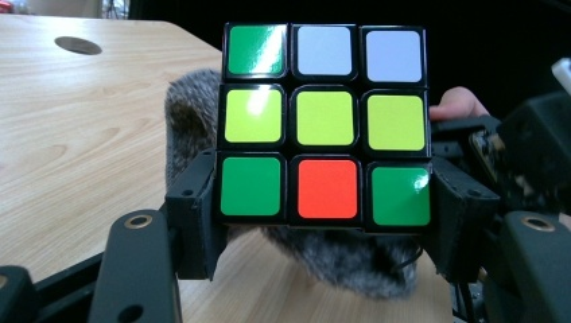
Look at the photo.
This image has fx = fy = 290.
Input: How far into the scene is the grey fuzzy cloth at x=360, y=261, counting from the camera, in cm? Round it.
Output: approx. 16 centimetres
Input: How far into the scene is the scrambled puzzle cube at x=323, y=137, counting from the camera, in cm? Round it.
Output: approx. 8 centimetres
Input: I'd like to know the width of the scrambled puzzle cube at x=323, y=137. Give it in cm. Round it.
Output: approx. 6 centimetres
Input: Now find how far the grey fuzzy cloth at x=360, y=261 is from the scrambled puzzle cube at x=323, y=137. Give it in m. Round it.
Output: approx. 0.10 metres
